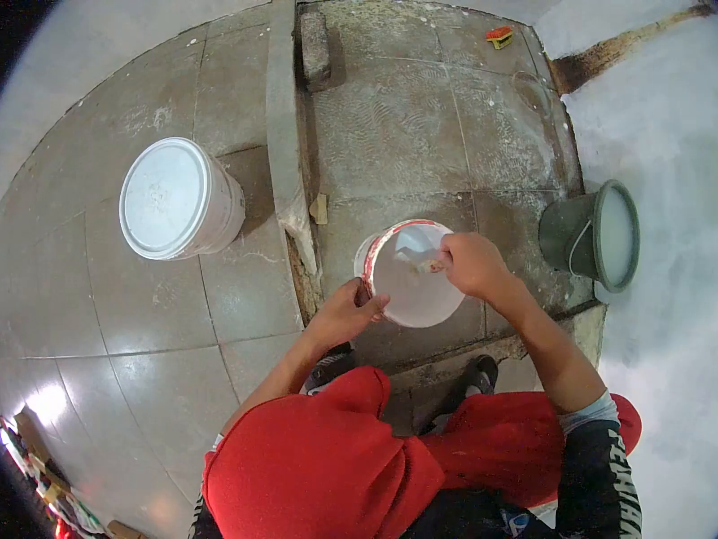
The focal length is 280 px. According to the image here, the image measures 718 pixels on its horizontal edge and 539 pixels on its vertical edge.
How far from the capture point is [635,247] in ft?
1.59

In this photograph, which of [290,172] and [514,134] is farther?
[514,134]

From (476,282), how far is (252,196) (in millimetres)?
447

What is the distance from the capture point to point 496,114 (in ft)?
2.06

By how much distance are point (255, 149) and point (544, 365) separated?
63.2 centimetres

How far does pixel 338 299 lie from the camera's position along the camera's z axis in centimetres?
40.0

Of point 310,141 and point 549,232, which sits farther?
point 549,232

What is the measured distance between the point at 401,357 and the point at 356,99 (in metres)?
0.63

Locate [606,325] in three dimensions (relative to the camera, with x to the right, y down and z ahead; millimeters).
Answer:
(845, 193, 647)

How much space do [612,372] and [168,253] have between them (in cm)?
124.6

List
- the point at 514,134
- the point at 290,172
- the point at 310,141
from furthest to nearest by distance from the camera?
the point at 514,134, the point at 310,141, the point at 290,172

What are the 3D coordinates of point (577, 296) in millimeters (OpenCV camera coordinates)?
(729, 89, 712)

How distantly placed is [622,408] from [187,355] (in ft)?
2.81

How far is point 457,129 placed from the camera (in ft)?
2.04

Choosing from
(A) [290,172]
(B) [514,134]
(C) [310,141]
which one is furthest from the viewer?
(B) [514,134]

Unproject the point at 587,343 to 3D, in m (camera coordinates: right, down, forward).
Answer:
(0.764, 0.251, 0.667)

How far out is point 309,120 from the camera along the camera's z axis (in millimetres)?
560

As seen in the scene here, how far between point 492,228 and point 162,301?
829 mm

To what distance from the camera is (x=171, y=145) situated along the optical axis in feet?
1.02

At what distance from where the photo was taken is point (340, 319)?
380 millimetres

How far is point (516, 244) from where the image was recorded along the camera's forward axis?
2.191 feet

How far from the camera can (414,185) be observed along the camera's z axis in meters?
0.61
